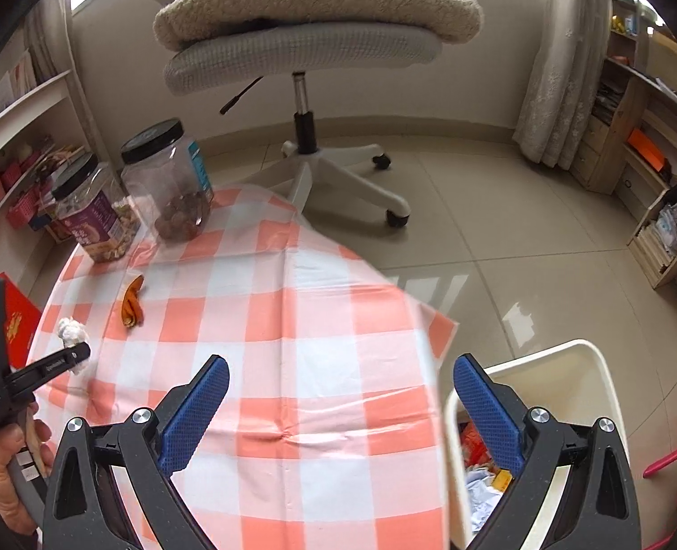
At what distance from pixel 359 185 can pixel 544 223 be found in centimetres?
65.1

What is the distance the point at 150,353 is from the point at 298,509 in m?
0.222

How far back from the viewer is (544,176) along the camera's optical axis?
3.022 ft

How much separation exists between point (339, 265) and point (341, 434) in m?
0.178

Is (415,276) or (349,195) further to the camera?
(349,195)

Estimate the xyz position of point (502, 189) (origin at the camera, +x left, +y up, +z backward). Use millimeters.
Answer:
(-591, 311, -840)

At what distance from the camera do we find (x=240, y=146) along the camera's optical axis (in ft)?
3.577

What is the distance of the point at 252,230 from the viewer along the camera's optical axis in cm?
34.5

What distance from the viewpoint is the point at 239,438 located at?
0.195 m

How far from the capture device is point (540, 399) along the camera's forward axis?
27.3 cm

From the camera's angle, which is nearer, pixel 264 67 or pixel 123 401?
pixel 123 401

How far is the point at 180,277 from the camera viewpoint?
0.309m

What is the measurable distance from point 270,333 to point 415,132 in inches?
46.03

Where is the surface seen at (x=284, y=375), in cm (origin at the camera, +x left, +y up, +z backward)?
(4.8, -8.9, -23.2)

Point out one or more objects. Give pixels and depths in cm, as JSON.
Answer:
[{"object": "bin", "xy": [563, 383], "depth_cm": 24.6}, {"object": "chair", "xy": [307, 51], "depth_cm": 28.3}]

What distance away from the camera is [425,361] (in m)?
0.237

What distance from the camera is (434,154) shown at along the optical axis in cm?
98.5

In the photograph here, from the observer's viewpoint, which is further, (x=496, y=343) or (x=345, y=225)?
(x=345, y=225)
